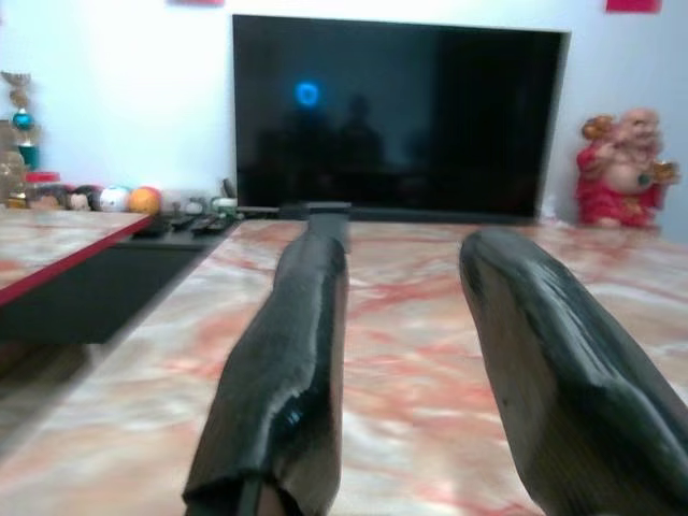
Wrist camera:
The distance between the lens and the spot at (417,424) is 29.7 centimetres.
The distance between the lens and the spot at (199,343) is 39.8 centimetres.
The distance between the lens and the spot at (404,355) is 38.5 centimetres.
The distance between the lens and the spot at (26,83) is 142.3 centimetres.
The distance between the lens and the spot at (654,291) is 55.0 centimetres.
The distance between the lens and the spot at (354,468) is 25.6 centimetres.
